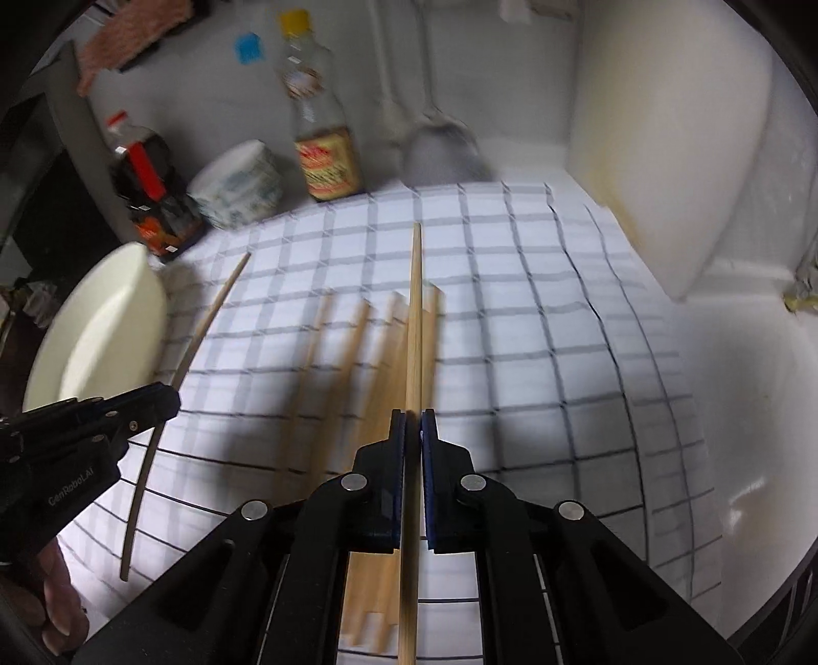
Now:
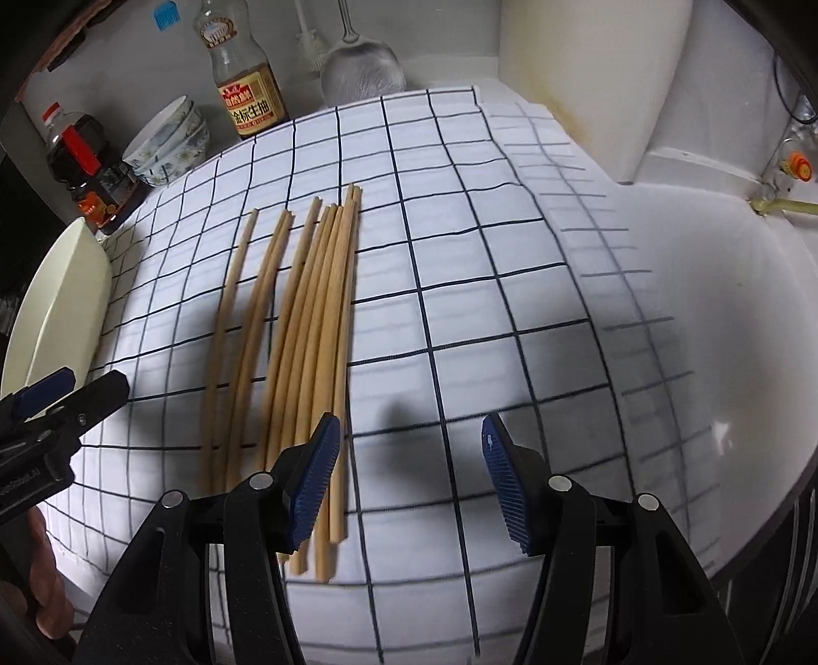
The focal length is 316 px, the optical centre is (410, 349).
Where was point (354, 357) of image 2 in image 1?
hidden
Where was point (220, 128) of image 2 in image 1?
[291, 182]
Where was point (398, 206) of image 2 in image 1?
[475, 316]
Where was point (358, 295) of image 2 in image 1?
[436, 408]
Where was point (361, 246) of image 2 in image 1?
[440, 355]
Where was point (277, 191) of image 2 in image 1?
[352, 272]
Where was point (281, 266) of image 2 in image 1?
[358, 361]
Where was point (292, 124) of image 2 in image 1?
[367, 198]
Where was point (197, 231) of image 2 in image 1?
[264, 295]
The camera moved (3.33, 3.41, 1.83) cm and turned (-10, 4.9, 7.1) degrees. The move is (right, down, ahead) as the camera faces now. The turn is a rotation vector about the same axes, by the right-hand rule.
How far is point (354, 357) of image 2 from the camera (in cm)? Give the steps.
Same point in image 1: hidden, so can't triangulate
Depth ≈ 17.3 cm
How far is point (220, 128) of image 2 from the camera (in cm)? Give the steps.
Same point in image 1: (291, 182)
Lens distortion: too large to triangulate
Depth ≈ 30.1 cm
